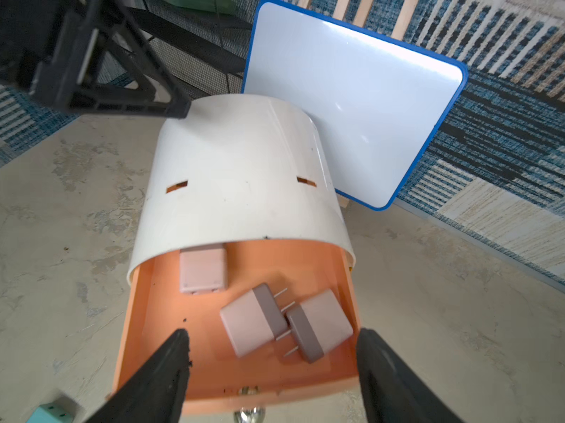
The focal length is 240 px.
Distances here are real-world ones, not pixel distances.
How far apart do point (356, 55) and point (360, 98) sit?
52 mm

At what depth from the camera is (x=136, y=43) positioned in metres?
0.144

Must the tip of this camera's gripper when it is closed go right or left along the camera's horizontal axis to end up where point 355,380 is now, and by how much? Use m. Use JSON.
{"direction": "right", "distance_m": 0.059}

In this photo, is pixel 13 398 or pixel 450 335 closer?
pixel 13 398

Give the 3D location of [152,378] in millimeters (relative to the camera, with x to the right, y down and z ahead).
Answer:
(-38, 45, 68)

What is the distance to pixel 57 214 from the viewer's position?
0.430 metres

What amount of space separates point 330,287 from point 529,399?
0.412 meters

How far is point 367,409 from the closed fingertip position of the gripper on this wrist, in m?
0.039

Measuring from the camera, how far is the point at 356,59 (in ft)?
1.068

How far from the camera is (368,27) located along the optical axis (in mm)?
374

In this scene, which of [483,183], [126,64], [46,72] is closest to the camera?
[46,72]

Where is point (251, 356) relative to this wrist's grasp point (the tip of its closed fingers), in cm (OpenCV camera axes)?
(-2.4, 6.4, 10.5)

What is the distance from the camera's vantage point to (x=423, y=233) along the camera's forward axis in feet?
1.642

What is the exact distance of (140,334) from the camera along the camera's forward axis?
196 millimetres

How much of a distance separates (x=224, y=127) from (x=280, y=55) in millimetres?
198

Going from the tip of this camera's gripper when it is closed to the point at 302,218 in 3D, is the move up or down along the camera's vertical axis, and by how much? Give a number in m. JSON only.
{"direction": "up", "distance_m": 0.044}

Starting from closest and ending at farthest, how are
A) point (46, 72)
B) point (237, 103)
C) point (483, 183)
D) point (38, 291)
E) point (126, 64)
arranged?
point (46, 72), point (126, 64), point (237, 103), point (38, 291), point (483, 183)

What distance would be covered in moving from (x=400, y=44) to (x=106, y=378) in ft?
1.889

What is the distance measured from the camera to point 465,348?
1.321 feet

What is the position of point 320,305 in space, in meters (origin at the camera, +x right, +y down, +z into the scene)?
(0.032, 0.076, 0.207)

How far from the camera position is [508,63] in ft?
1.064

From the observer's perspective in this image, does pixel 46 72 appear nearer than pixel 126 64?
Yes

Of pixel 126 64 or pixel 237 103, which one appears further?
pixel 237 103

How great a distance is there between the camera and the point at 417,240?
0.490 metres

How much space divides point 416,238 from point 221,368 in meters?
0.444

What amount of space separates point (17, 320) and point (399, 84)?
0.638 meters

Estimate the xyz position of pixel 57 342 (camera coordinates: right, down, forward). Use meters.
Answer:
(-0.331, 0.180, 0.339)
